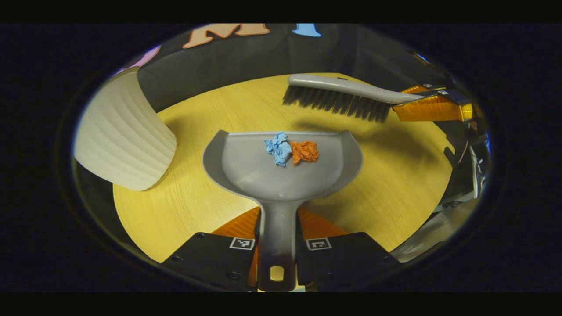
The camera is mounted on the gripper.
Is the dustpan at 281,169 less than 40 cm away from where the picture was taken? Yep
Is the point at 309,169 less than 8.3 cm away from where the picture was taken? Nope
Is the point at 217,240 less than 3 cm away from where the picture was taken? Nope
